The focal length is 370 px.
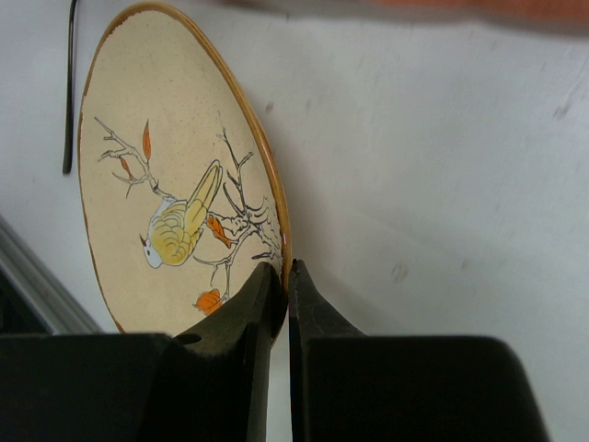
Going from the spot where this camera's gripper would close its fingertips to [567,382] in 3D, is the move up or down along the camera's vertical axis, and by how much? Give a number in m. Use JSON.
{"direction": "down", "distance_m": 0.036}

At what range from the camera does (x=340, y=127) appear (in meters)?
0.167

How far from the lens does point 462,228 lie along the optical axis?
141mm

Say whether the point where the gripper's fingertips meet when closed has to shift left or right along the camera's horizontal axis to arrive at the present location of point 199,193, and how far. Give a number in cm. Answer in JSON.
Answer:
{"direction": "left", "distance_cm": 4.3}

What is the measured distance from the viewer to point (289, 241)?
141 mm

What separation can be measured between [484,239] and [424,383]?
0.122 metres

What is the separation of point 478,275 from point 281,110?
11.8cm

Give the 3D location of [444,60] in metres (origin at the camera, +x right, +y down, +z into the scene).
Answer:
(0.058, -0.065, 0.143)

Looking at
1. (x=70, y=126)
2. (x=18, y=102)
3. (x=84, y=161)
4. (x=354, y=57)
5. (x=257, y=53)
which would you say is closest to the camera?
(x=354, y=57)

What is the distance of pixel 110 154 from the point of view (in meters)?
0.218

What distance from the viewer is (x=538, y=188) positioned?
12.7 cm

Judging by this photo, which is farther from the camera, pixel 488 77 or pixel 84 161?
pixel 84 161

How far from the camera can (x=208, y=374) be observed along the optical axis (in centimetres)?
4.6

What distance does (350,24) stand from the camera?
0.528 ft

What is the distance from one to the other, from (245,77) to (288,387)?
6.44 inches

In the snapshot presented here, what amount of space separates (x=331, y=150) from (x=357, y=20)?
57 millimetres

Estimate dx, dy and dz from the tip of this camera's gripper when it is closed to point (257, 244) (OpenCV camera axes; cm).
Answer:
(-1.2, -1.0, 1.1)

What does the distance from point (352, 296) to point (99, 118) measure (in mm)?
179

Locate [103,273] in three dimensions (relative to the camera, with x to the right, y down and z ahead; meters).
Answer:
(-0.126, 0.032, 0.237)

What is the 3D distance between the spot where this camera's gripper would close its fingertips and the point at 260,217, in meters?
0.025

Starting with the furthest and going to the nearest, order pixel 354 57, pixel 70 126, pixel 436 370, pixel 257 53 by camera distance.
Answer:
pixel 70 126 > pixel 257 53 > pixel 354 57 > pixel 436 370

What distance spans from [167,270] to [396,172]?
0.133 m

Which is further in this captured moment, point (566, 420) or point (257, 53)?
point (257, 53)

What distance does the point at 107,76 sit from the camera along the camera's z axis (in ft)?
0.660

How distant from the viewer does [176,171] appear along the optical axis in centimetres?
18.9

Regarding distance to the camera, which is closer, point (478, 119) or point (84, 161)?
point (478, 119)

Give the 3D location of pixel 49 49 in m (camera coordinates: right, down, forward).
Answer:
(-0.217, -0.153, 0.315)
